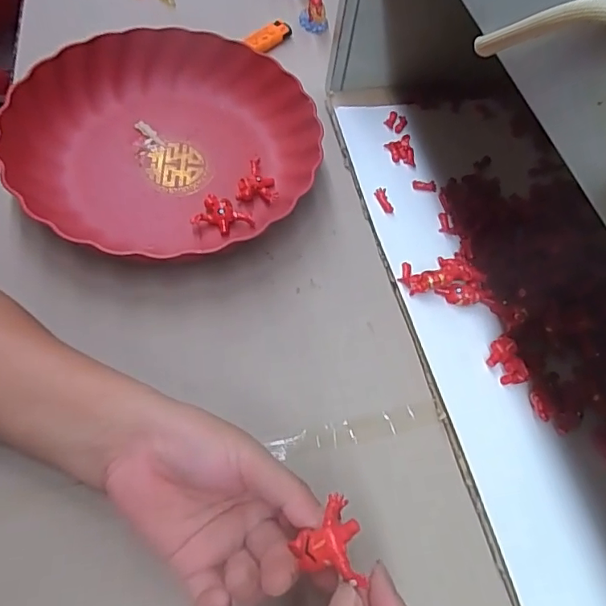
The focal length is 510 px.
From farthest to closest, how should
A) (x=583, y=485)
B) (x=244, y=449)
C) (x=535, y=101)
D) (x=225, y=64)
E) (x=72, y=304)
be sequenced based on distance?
(x=225, y=64)
(x=72, y=304)
(x=583, y=485)
(x=244, y=449)
(x=535, y=101)

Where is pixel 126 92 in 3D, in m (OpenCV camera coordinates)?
(-0.170, -0.209, 0.485)

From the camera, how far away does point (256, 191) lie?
0.440 meters

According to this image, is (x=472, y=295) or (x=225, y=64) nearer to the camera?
(x=472, y=295)

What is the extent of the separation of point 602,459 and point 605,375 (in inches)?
2.37

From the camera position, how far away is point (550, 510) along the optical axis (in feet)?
1.149

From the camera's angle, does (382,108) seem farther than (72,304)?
Yes

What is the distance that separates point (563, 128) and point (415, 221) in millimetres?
235

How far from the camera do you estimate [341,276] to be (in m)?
0.422

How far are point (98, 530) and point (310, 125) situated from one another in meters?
0.346

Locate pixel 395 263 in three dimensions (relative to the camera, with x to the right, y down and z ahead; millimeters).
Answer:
(77, -35, 407)

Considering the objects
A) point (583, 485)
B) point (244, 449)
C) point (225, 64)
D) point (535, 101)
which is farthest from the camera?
point (225, 64)

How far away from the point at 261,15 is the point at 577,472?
648 mm

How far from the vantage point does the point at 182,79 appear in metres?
0.489

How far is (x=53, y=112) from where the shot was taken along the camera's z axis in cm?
44.2

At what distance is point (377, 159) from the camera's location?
45.9 cm

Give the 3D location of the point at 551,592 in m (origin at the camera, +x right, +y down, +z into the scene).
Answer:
(0.161, 0.183, 0.337)

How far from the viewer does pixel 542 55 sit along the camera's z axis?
0.196m

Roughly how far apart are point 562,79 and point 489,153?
11.60 inches

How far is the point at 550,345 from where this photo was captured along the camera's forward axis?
14.79 inches

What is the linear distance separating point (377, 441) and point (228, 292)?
6.22 inches

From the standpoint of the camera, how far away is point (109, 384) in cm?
30.8

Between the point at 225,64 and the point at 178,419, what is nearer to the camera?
the point at 178,419
